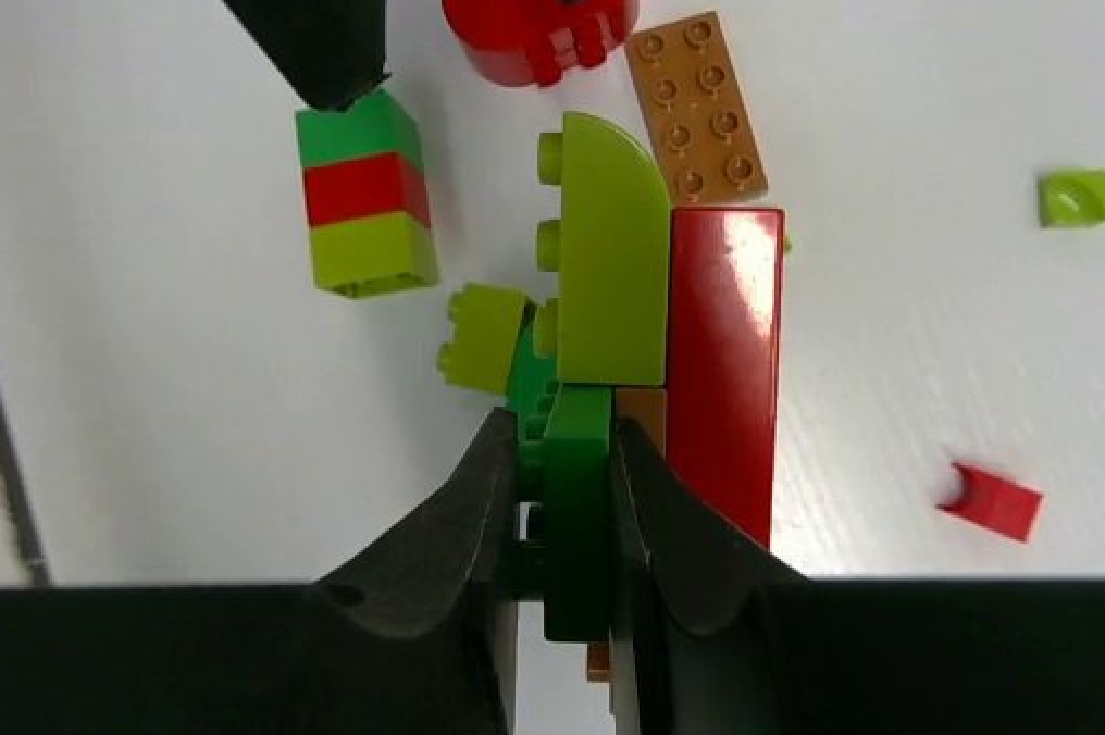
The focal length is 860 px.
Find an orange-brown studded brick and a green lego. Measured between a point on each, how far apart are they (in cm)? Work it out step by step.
Orange-brown studded brick: pixel (681, 66), depth ~ 28.3 cm
Green lego: pixel (610, 242), depth ~ 14.8 cm
Difference across the image ~ 7.6 cm
Depth difference = 28.3 - 14.8 = 13.5 cm
Straight-line distance = sqrt(difference across the image**2 + depth difference**2) = sqrt(7.6**2 + 13.5**2) = 15.5 cm
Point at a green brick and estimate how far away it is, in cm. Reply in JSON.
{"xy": [377, 253], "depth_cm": 26.2}
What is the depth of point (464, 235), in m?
0.291
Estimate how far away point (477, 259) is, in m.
0.290
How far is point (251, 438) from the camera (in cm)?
29.0
